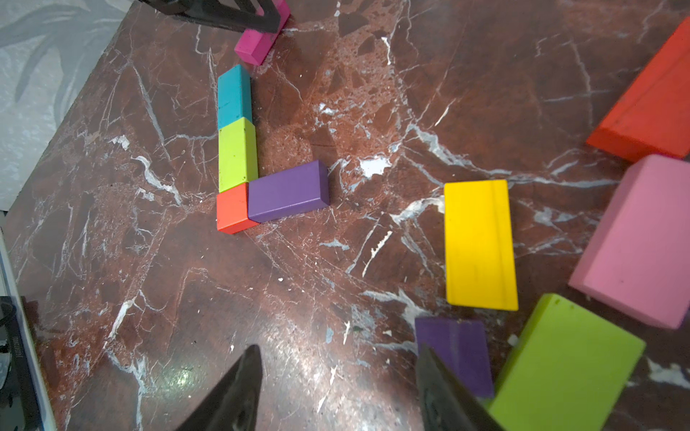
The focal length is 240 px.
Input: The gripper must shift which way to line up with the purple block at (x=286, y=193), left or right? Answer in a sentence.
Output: To bring the tool in line with the purple block at (x=286, y=193), nudge it left.
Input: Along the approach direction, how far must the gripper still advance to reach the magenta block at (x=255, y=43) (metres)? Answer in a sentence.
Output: The fingertips would draw even with the magenta block at (x=255, y=43) after a forward move of 0.211 m.
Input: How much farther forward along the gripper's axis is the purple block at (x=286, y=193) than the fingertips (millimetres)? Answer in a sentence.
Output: For the fingertips to be even with the purple block at (x=286, y=193), the arm must advance 97 mm.
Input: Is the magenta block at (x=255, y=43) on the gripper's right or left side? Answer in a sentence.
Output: From the hand's current position, the magenta block at (x=255, y=43) is to the left.
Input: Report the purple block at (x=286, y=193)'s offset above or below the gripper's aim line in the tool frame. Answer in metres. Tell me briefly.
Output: Move 0.025 m up.
